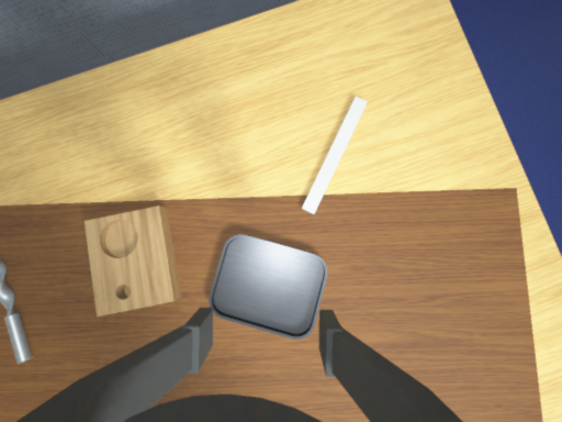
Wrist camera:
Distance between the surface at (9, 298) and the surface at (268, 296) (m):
0.250
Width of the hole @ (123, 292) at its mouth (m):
0.014
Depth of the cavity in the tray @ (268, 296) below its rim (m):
0.009
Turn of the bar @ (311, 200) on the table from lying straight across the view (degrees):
64
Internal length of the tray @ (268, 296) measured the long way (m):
0.097
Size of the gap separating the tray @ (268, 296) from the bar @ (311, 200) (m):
0.038
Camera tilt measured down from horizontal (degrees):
84
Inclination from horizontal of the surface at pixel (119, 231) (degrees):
0
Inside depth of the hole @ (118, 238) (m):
0.008
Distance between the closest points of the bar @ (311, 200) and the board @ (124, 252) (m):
0.133
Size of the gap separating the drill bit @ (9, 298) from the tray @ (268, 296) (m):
0.178
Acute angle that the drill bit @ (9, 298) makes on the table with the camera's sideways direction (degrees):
68
